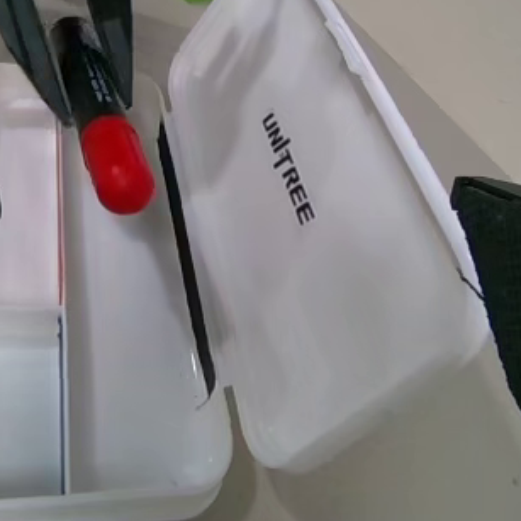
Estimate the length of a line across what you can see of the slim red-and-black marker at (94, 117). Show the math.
Physical span ≈ 1.7 cm
Endpoints: (77, 124), (123, 107)
Span in the image = √((123 - 77)² + (124 - 107)²) = 49 px
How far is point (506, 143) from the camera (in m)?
0.350
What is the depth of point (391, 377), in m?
0.154
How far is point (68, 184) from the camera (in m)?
0.270
